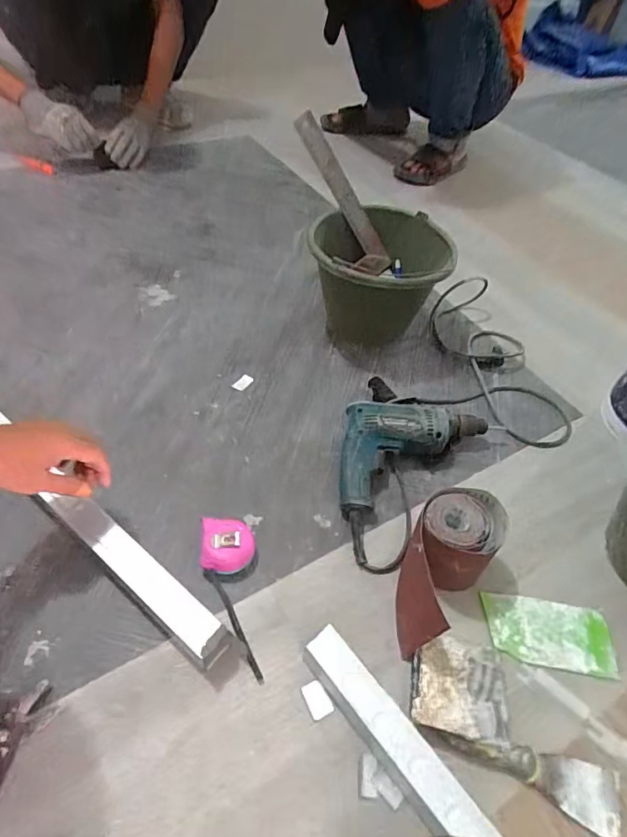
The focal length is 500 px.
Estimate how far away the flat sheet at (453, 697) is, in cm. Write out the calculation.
Opposite edges: (458, 640), (458, 737)
True size ≈ 10.6 cm
Size in the image = 737 - 640 = 97 px
Depth = focal length × true size / size in the image = 500 × 10.6 / 97 = 54.6 cm
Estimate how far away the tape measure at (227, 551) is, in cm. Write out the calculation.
Opposite edges: (227, 518), (227, 577)
True size ≈ 7.4 cm
Size in the image = 577 - 518 = 59 px
Depth = focal length × true size / size in the image = 500 × 7.4 / 59 = 62.7 cm
